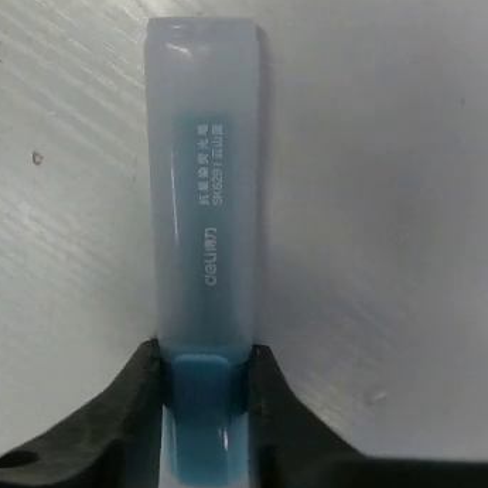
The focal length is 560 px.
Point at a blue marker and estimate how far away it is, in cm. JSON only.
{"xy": [202, 62], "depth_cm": 10.9}
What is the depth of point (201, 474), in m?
0.141
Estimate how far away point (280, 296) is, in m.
0.141
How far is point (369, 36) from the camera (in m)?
0.116
